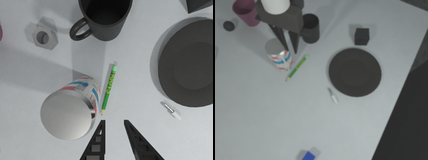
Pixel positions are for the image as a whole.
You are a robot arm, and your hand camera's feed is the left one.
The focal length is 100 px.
[request] tool tip to the nut, in tool frame
a: 14.6 cm to the left, then 12.3 cm up, then 11.1 cm forward
b: 14.6 cm to the right, then 12.3 cm up, then 11.1 cm forward
c: 14.6 cm to the right, then 12.3 cm down, then 11.1 cm forward
d: 14.6 cm to the left, then 12.3 cm down, then 11.1 cm forward
[reply] a
[request] How deep is the plug relative to the fingertips, in the gripper's pointing direction?
a: 6.4 cm
b: 3.4 cm
c: 11.9 cm
d: 22.1 cm
[reply] c
[request] How far does the TCP still need to travel forward to reach the level of the plate?
a: 19.9 cm
b: 11.8 cm
c: 7.0 cm
[reply] b
